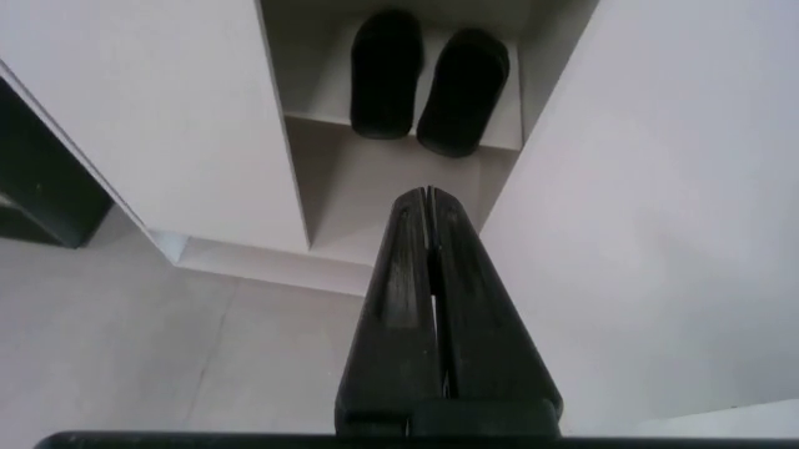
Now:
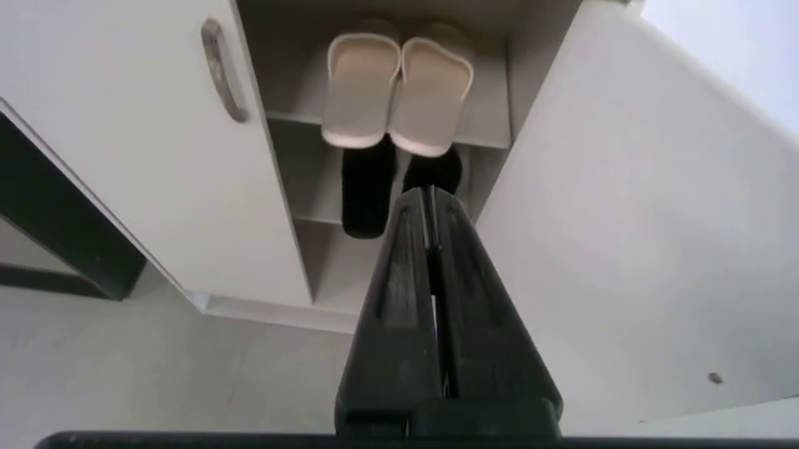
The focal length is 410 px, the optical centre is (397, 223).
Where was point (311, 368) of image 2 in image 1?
[303, 333]
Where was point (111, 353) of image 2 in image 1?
[61, 310]
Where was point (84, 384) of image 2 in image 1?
[23, 346]
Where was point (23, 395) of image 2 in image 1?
out of view
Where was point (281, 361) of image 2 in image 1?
[267, 323]
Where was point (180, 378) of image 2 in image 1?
[142, 341]
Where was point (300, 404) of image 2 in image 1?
[288, 376]
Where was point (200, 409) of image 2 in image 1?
[164, 379]
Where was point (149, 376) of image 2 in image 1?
[104, 337]
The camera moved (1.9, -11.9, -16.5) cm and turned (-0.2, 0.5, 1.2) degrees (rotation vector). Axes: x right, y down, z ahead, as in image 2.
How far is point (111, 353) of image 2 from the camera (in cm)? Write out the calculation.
Same point in image 1: (61, 310)
Lens distortion: small
Without the rotation = (61, 310) rotated by (0.2, -0.5, -1.2) degrees = (57, 316)
Parallax in x = 57 − 111 = -54 px
Pixels from centre = 57 − 397 = -340 px
Depth = (focal length × move right − pixels from centre × move ahead) ÷ parallax = (410 × 1.9 − (-340) × (-16.5)) ÷ (-54) = (779 − 5610) ÷ (-54) = -4831 ÷ (-54) = 89.5 cm
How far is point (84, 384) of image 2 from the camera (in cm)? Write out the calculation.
Same point in image 1: (23, 346)
Lens distortion: small
Without the rotation = (23, 346) rotated by (0.2, -0.5, -1.2) degrees = (19, 353)
Parallax in x = 19 − 84 = -65 px
Pixels from centre = 19 − 397 = -378 px
Depth = (focal length × move right − pixels from centre × move ahead) ÷ parallax = (410 × 1.9 − (-378) × (-16.5)) ÷ (-65) = (779 − 6237) ÷ (-65) = -5458 ÷ (-65) = 84.0 cm
